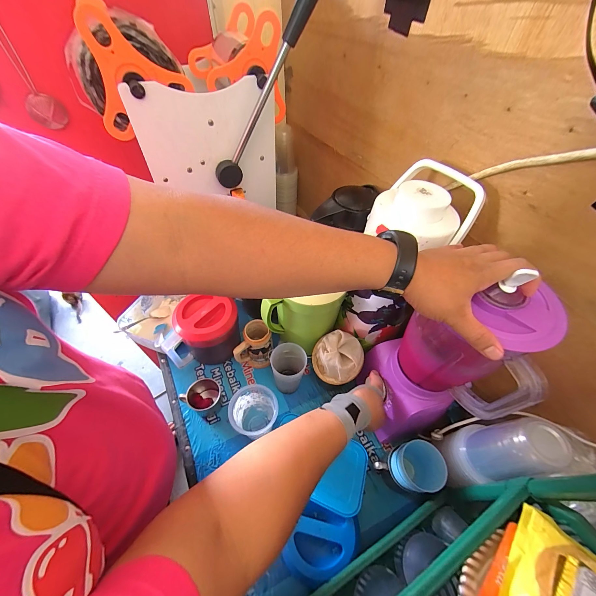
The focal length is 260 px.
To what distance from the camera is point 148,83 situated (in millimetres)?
404

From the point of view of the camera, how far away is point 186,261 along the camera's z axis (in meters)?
0.228

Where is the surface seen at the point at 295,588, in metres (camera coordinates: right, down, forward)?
(-0.004, 0.467, 0.416)

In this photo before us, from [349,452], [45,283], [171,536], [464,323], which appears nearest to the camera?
[45,283]

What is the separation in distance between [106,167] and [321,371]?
49.2 cm

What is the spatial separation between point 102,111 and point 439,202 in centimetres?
55.7

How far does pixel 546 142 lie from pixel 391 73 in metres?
0.277

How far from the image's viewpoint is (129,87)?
400 mm

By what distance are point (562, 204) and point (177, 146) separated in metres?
0.608

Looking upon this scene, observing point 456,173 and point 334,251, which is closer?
point 334,251

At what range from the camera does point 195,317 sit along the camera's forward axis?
567mm

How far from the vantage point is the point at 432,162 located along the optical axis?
406mm

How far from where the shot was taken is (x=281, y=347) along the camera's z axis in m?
0.564

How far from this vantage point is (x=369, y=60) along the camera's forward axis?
1.545ft

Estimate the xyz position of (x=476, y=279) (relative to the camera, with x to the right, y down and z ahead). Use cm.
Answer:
(19.2, -2.0, 27.8)

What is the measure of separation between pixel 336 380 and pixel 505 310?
1.104ft

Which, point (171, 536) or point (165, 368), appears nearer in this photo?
point (171, 536)

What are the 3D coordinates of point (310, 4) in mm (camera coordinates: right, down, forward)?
(19, -440, 388)

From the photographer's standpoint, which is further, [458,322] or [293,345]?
[293,345]

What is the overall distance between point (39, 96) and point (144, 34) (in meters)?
0.298

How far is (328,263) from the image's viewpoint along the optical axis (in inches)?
9.96

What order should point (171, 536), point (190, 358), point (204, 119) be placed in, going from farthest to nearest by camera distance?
point (190, 358), point (204, 119), point (171, 536)

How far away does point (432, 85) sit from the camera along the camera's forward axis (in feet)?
1.282
